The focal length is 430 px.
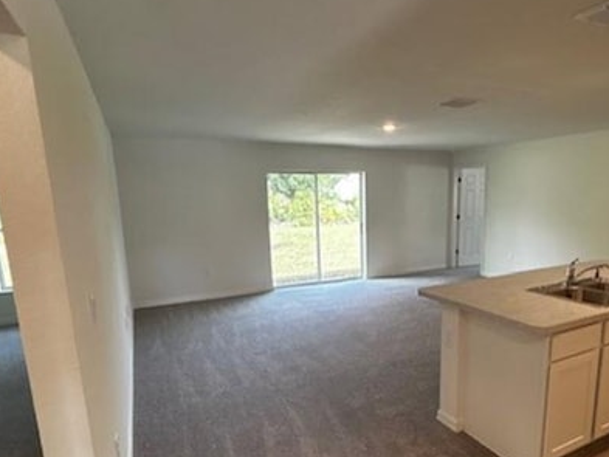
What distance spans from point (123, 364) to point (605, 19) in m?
3.30

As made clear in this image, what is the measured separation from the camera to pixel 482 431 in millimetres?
2327

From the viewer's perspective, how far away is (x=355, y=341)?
13.9 feet

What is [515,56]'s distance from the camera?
2303 mm

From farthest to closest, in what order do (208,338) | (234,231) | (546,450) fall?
(234,231) > (208,338) > (546,450)

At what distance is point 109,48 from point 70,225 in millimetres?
1249

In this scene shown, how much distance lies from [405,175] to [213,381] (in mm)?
5122

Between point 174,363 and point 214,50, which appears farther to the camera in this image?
point 174,363

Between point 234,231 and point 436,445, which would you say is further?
point 234,231

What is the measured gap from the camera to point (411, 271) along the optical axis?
24.7ft

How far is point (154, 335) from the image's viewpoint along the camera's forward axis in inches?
189

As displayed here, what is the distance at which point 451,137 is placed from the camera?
568cm

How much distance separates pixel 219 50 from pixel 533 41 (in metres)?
1.58

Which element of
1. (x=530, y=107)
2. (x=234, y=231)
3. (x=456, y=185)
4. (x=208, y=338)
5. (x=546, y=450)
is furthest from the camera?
(x=456, y=185)

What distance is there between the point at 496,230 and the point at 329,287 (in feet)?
9.63

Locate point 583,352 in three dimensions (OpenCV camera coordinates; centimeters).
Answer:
(147, 65, 200)

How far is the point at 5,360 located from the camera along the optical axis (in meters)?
4.44

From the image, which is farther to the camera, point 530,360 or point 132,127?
point 132,127

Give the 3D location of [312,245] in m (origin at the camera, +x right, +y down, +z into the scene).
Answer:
(0.17, 0.31, 6.96)

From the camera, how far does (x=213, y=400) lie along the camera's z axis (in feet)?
10.5

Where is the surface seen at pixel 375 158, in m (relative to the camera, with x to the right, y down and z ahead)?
(1.23, -1.12, 7.15)

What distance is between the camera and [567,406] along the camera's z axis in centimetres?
199

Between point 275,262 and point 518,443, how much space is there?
5083 mm
